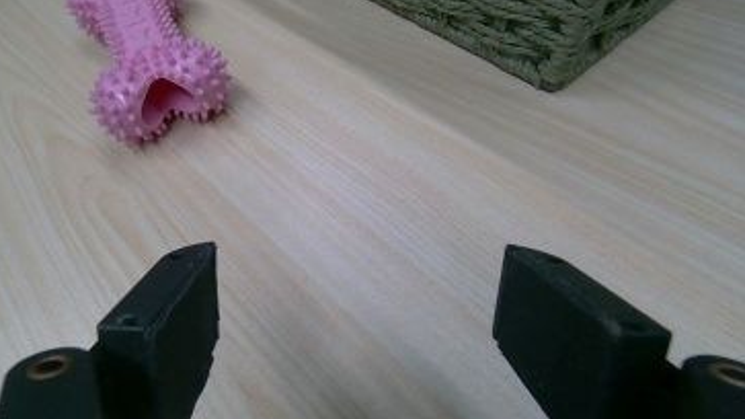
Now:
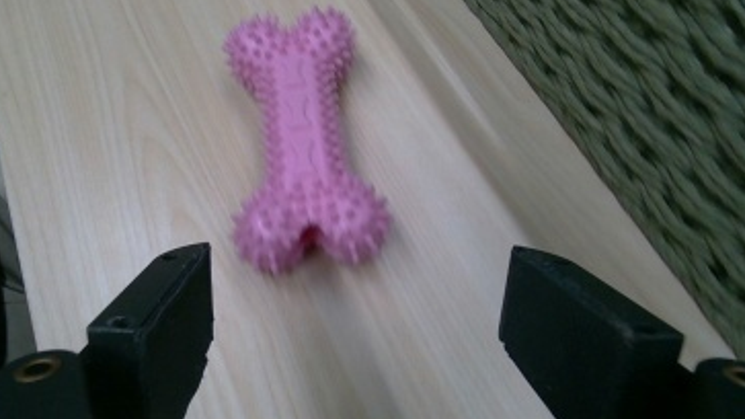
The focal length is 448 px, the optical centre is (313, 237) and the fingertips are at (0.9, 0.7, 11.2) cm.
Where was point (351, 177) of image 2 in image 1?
[185, 39]
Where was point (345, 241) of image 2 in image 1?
[193, 87]
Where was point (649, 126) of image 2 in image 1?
out of view
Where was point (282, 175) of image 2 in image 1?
[125, 54]
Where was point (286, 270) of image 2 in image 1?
[152, 136]
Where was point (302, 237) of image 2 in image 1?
[154, 94]
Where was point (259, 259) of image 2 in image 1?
[124, 128]
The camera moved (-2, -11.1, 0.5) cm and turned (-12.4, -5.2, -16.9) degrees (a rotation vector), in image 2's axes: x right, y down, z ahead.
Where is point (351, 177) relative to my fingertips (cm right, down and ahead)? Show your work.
In image 1: (185, 39)
Lens distortion: small
Without the rotation = (185, 39) rotated by (12.4, 5.2, 16.9) degrees = (298, -113)
Parallax in y = -113 - 177 = -290 px
Pixels from centre = -113 - 237 = -350 px
Depth = (focal length × move down - pixels from centre × move ahead) / parallax = (448 × (-11.1) - (-350) × 0.5) / (-290) = (-4972.8 - (-175)) / (-290) = -4797.8 / (-290) = 16.5 cm
Right of the camera = (x - centre x) × depth / focal length = (351 - 313) × 16.5 / 448 = 1.4 cm
Down from the camera = (y - centre y) × depth / focal length = (177 - 237) × 16.5 / 448 = -2.2 cm
From the fingertips = (right, down, depth) - fingertips = (1.4, -2.2, 16.5) - (0.9, 0.7, 11.2) = (0.5, -2.9, 5.3) cm
Between the fingers? no
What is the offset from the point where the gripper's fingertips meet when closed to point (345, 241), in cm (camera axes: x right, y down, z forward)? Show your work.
In image 1: (193, 87)
Lens distortion: small
Without the rotation = (193, 87) rotated by (12.4, 5.2, 16.9) degrees = (292, -53)
Parallax in y = -53 - 241 = -294 px
Pixels from centre = -53 - 237 = -290 px
Depth = (focal length × move down - pixels from centre × move ahead) / parallax = (448 × (-11.1) - (-290) × 0.5) / (-294) = (-4972.8 - (-145)) / (-294) = -4827.8 / (-294) = 16.4 cm
Right of the camera = (x - centre x) × depth / focal length = (345 - 313) × 16.4 / 448 = 1.2 cm
Down from the camera = (y - centre y) × depth / focal length = (241 - 237) × 16.4 / 448 = 0.1 cm
From the fingertips = (right, down, depth) - fingertips = (1.2, 0.1, 16.4) - (0.9, 0.7, 11.2) = (0.3, -0.6, 5.2) cm
Between the fingers? no
